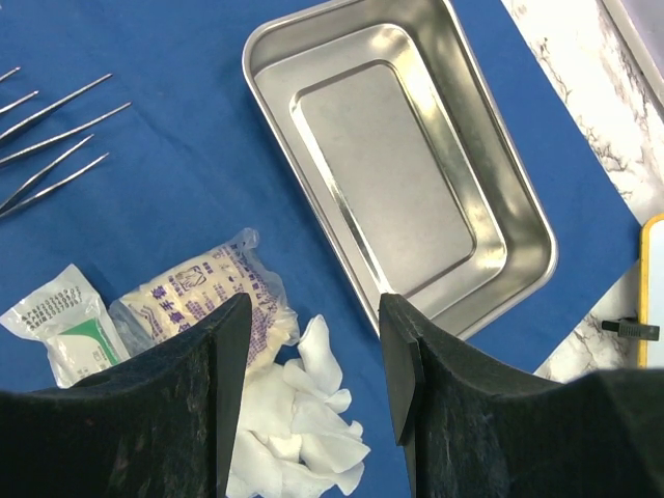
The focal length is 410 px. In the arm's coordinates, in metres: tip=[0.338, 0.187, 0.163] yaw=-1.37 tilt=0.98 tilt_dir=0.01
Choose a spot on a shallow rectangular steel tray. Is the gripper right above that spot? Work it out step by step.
Shallow rectangular steel tray: pixel (369, 90)
Spot straight below the gripper: (270, 293)
Error right in the picture: about 0.079 m
Error up in the picture: about 0.152 m
Picture right, in the arm's axes = (cos(yaw), sin(yaw)) = (cos(-1.37), sin(-1.37)) = (0.199, -0.980)
Picture up, in the arm's axes = (-sin(yaw), cos(yaw)) = (0.980, 0.199)
Move = error right * picture right + error up * picture up = 0.079 * (0.199, -0.980) + 0.152 * (0.980, 0.199) = (0.165, -0.047) m
Goal = tip + move = (0.338, 0.187) + (0.165, -0.047) = (0.503, 0.140) m
Length of the move = sqrt(0.165^2 + (-0.047)^2) = 0.172 m
Lined up (within 0.02 m)? 0.172 >= 0.02, so no
